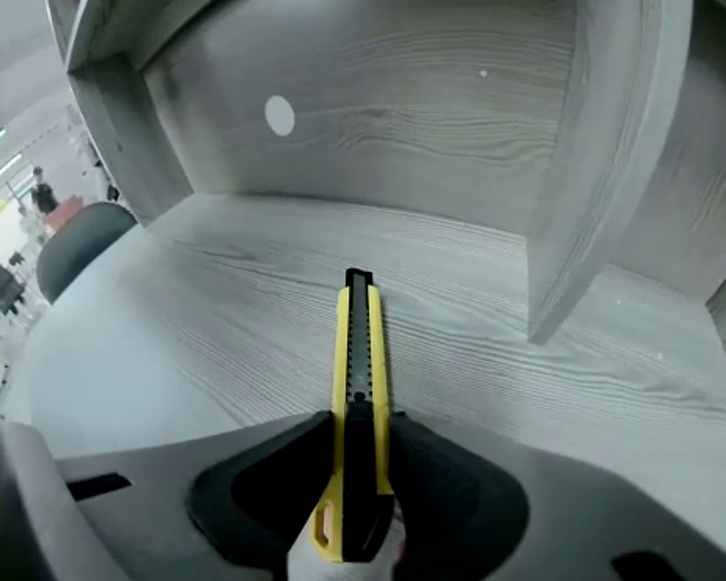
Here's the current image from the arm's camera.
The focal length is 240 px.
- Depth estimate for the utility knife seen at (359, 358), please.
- 12.5 centimeters.
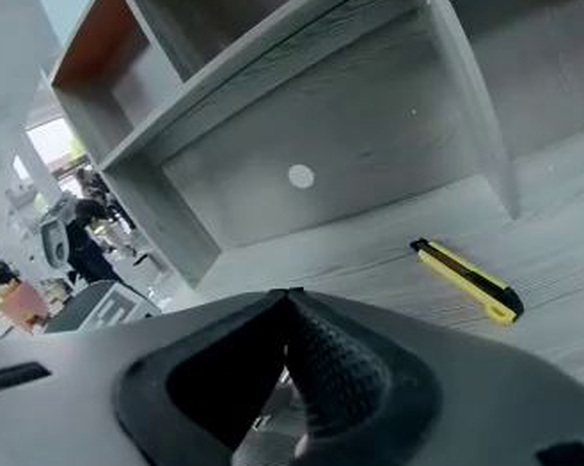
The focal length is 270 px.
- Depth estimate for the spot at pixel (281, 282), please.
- 47.5 centimeters.
